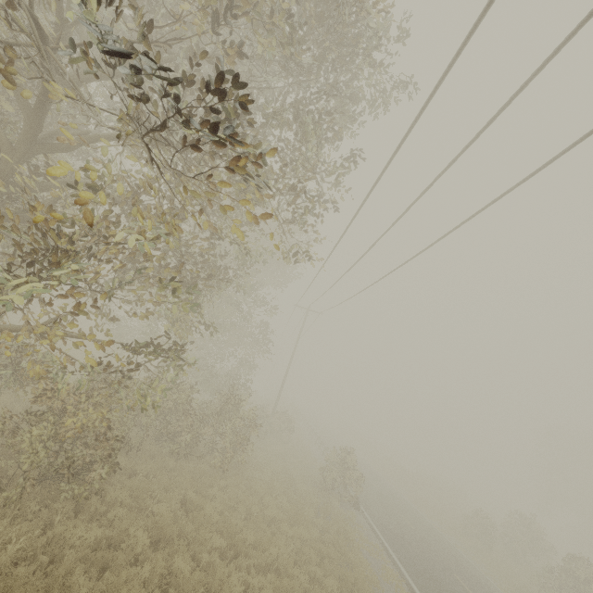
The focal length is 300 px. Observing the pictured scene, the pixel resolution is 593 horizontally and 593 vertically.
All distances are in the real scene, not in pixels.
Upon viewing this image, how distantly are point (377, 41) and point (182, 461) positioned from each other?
15.2m

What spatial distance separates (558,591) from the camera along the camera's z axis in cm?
1634

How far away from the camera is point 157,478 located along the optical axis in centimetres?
1042

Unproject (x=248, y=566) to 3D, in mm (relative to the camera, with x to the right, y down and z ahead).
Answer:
(-1381, 7814, 8578)

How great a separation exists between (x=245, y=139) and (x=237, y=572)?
33.8ft

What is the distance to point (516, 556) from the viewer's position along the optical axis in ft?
76.4

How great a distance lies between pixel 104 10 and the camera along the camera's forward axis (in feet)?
20.4

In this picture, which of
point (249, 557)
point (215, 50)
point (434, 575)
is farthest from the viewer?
point (434, 575)

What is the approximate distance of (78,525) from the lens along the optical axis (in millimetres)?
6828

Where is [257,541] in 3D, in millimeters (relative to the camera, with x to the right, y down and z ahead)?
(-1289, 8020, 9703)

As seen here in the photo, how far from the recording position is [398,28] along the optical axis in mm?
7004

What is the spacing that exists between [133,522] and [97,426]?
2.99 m

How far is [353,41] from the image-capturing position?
21.4 ft

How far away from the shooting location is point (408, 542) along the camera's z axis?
617 inches

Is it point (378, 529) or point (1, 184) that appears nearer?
point (1, 184)

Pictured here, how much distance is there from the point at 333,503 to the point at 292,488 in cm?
258

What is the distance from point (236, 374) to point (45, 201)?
48.8ft

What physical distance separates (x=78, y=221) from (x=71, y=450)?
6427mm

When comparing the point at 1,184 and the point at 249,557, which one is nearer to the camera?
the point at 1,184

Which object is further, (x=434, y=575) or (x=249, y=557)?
(x=434, y=575)

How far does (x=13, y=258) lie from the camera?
4246 mm

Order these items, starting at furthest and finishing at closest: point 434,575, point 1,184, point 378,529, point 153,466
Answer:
point 378,529 → point 434,575 → point 153,466 → point 1,184

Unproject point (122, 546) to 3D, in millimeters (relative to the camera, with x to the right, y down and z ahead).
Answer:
(-3971, 5708, 6777)
